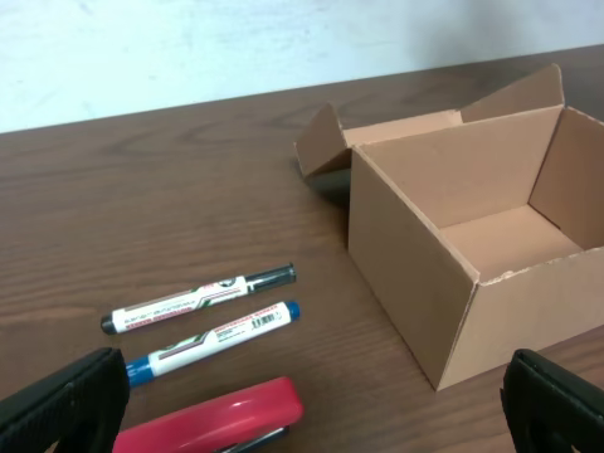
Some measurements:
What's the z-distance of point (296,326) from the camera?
That's 28.7 centimeters.
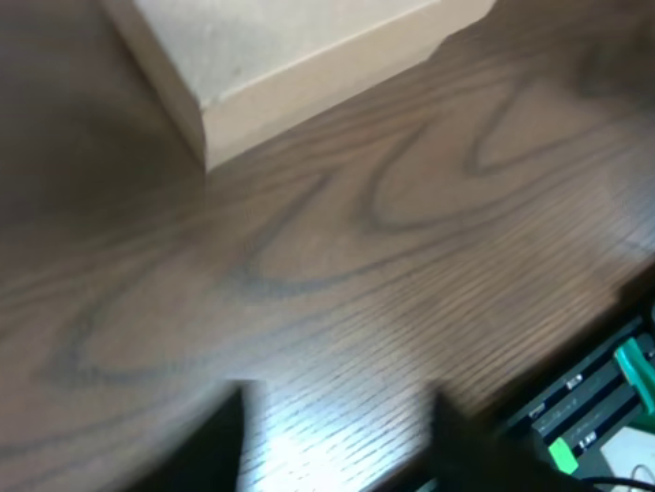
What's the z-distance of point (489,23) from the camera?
That's 36.2 centimeters.
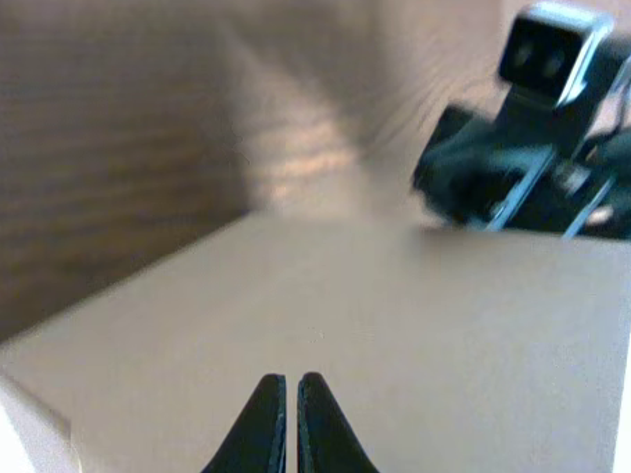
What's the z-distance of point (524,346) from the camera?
That's 15.1 centimeters.
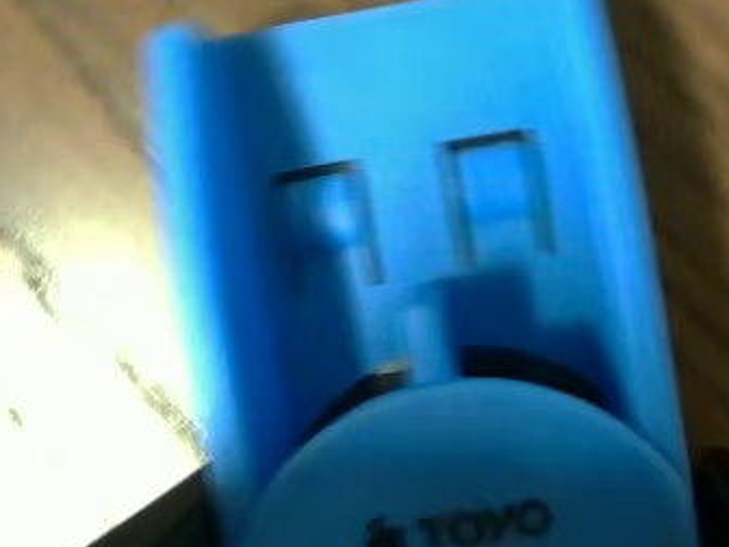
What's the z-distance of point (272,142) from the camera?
That's 9.2 centimeters.
